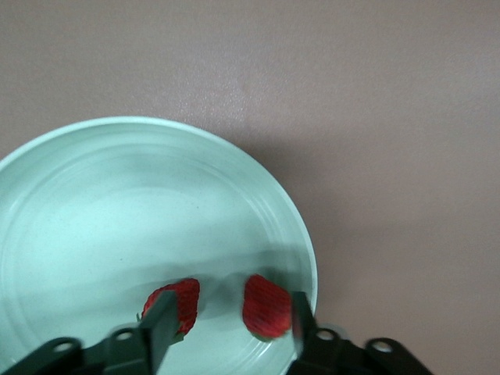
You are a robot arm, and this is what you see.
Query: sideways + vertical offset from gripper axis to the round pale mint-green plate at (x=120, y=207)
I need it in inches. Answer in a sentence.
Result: To aim the arm at the round pale mint-green plate, jog it 2.6 in to the left and 2.0 in up.
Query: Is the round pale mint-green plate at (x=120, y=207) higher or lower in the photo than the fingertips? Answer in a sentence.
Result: The round pale mint-green plate at (x=120, y=207) is higher in the photo.
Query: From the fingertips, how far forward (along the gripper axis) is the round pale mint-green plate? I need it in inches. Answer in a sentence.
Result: Projected onto the approach axis, the distance from the fingertips to the round pale mint-green plate comes to 0.7 in.
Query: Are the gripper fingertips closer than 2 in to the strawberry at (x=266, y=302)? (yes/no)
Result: Yes.
